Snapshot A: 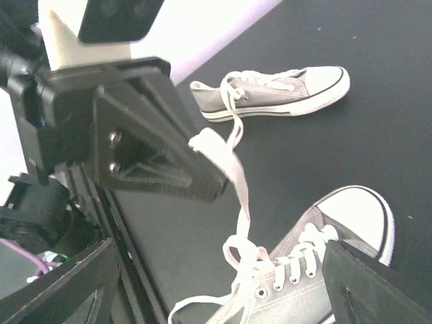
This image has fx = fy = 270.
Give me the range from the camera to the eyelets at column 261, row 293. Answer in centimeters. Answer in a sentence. Seen from the camera, the eyelets at column 261, row 293 lie at a depth of 23.0 centimeters.
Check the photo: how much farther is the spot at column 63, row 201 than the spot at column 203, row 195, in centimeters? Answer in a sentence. Along the optical axis, the spot at column 63, row 201 lies beyond the spot at column 203, row 195 by 21.8 centimeters.
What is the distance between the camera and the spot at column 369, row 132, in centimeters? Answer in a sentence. The camera is separated from the spot at column 369, row 132 by 35.2 centimeters.
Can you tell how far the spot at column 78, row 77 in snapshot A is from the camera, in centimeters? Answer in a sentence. Relative to the camera, the spot at column 78, row 77 in snapshot A sits at a depth of 13.5 centimeters.
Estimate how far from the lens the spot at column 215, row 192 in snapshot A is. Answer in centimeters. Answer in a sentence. The camera is separated from the spot at column 215, row 192 in snapshot A by 13.9 centimeters.
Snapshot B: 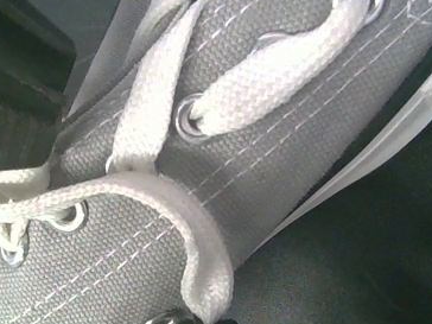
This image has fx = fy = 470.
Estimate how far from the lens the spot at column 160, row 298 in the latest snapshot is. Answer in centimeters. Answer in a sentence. The image puts the spot at column 160, row 298 in the latest snapshot at a depth of 9.1 centimeters.
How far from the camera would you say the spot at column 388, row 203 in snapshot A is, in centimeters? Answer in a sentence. The distance between the lens and the spot at column 388, row 203 in snapshot A is 29.1 centimeters.
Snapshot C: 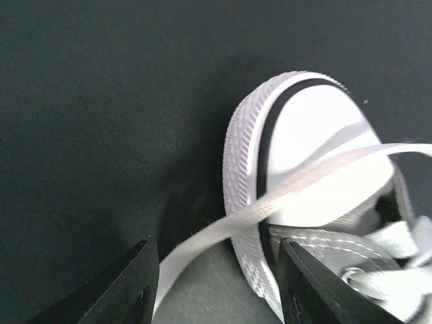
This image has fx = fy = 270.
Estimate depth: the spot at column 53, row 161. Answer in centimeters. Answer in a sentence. The camera is separated from the spot at column 53, row 161 by 9.7 centimeters.
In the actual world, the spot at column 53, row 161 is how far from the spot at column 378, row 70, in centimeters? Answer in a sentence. The estimated distance from the spot at column 378, row 70 to the spot at column 53, row 161 is 19.4 centimeters.
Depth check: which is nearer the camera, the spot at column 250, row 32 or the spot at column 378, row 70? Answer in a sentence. Between the spot at column 378, row 70 and the spot at column 250, row 32, the nearer to the camera turns out to be the spot at column 250, row 32.
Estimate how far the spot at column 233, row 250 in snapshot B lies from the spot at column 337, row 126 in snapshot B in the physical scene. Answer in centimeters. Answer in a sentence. The distance separating the spot at column 337, row 126 in snapshot B and the spot at column 233, row 250 in snapshot B is roughly 3.1 centimeters.
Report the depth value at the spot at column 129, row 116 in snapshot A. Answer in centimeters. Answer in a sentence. The spot at column 129, row 116 in snapshot A is at a depth of 13.2 centimeters.
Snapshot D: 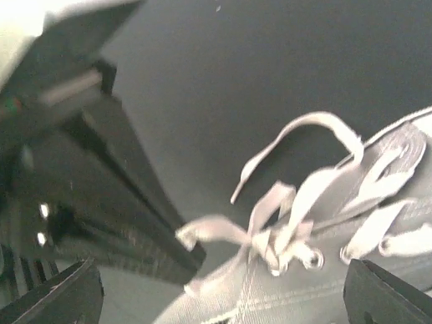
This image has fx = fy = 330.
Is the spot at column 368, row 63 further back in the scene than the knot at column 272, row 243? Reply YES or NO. YES.
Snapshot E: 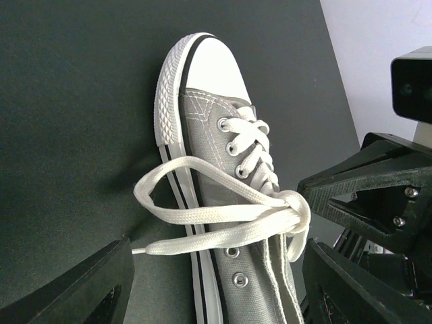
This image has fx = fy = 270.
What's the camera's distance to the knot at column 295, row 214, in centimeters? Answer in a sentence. Along the camera's viewing axis, the knot at column 295, row 214 is 14.7 centimeters out.
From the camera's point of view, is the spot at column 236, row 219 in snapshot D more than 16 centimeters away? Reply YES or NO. YES.
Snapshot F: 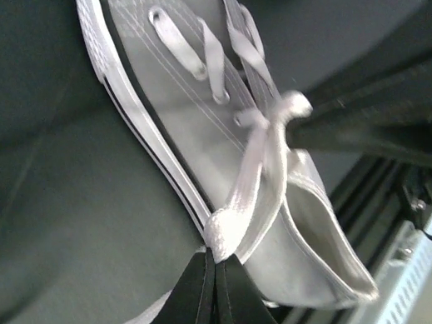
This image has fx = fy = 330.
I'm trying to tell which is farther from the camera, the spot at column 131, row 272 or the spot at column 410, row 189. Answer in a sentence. Looking at the spot at column 131, row 272 and the spot at column 410, row 189, the one further back is the spot at column 410, row 189.
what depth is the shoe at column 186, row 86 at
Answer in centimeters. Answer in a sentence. The z-distance from the camera to the shoe at column 186, row 86 is 16.4 centimeters.
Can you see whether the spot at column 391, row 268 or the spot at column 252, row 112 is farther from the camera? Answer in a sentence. From the camera's viewpoint, the farther of the spot at column 391, row 268 and the spot at column 252, row 112 is the spot at column 391, row 268.
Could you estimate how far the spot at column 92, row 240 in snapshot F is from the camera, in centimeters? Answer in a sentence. Looking through the camera, the spot at column 92, row 240 in snapshot F is about 16.6 centimeters away.
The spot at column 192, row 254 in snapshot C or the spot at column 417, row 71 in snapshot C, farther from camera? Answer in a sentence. In terms of distance to the camera, between the spot at column 192, row 254 in snapshot C and the spot at column 417, row 71 in snapshot C the larger belongs to the spot at column 417, row 71 in snapshot C.
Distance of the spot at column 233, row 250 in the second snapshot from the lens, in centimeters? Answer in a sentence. The camera's distance to the spot at column 233, row 250 in the second snapshot comes out to 9.3 centimeters.
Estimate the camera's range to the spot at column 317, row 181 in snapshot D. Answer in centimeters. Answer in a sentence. The z-distance from the camera to the spot at column 317, row 181 in snapshot D is 14.5 centimeters.
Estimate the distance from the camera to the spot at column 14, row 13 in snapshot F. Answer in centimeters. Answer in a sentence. The camera's distance to the spot at column 14, row 13 in snapshot F comes out to 15.3 centimeters.
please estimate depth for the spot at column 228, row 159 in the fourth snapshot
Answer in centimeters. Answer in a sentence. As far as I can tell, the spot at column 228, row 159 in the fourth snapshot is 27.0 centimeters from the camera.
